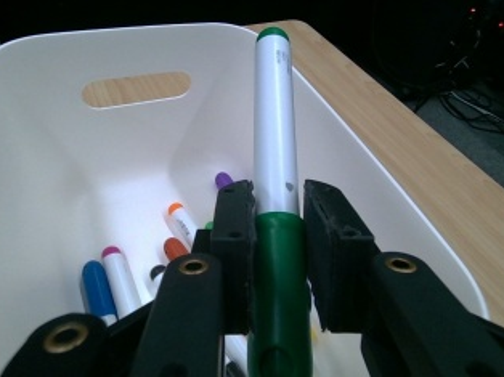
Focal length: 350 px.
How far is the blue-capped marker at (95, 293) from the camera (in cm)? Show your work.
Real size ≈ 2.0 cm
Opposite edges: (83, 297), (109, 290)
Apparent size = √((109 − 83)² + (297 − 290)²) = 27 px
Depth = focal length × real size / apparent size = 350 × 2.0 / 27 = 25.9 cm
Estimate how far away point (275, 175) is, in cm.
10.2
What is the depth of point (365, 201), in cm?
20.2
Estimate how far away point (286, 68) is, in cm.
14.3
